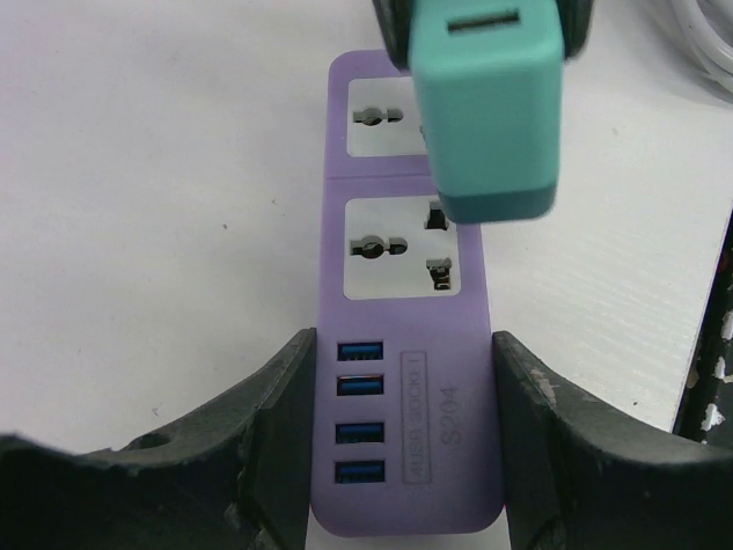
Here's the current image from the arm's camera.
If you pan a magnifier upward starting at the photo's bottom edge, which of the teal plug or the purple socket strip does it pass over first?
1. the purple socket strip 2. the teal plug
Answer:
1.
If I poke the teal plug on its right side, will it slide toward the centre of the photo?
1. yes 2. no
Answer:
1.
